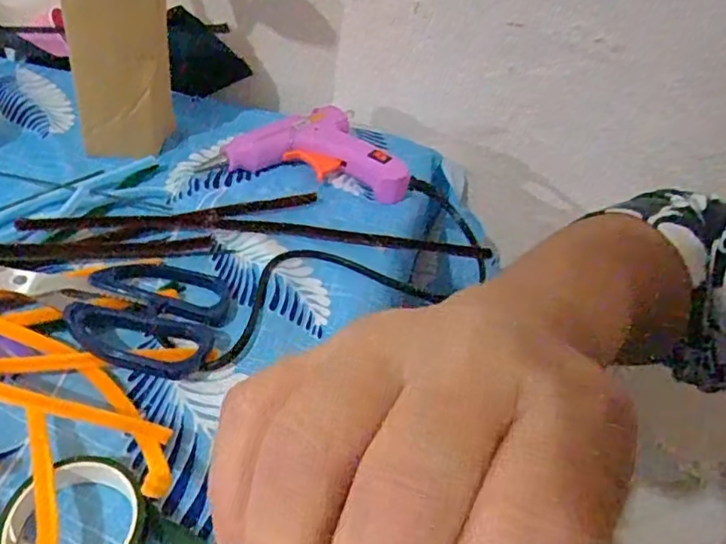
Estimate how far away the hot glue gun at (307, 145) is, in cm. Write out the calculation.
Endpoints: (225, 144), (410, 178)
Actual span ≈ 13.6 cm
Apparent span = √((410 − 225)² + (178 − 144)²) = 188 px
Focal length ≈ 600 px
Distance from the camera = focal length × actual span ÷ apparent span = 600 × 13.6 ÷ 188 = 43.4 cm
